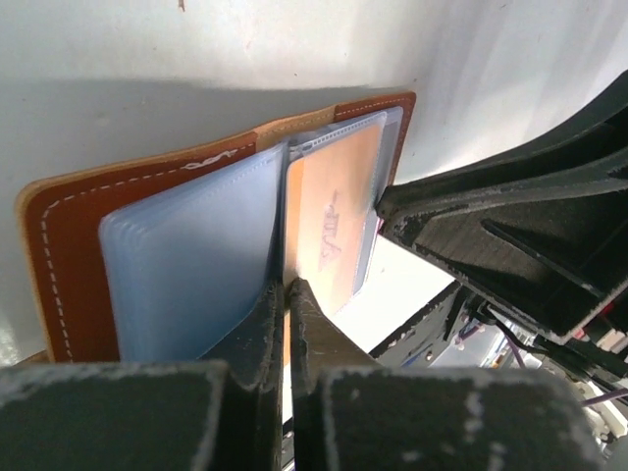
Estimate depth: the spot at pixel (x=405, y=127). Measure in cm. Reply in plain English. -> Looks like 19.1 cm.
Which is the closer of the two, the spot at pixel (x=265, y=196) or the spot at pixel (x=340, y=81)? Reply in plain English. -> Pretty sure it's the spot at pixel (x=265, y=196).
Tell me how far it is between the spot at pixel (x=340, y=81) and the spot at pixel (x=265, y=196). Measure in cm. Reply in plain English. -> Approximately 5.3 cm.
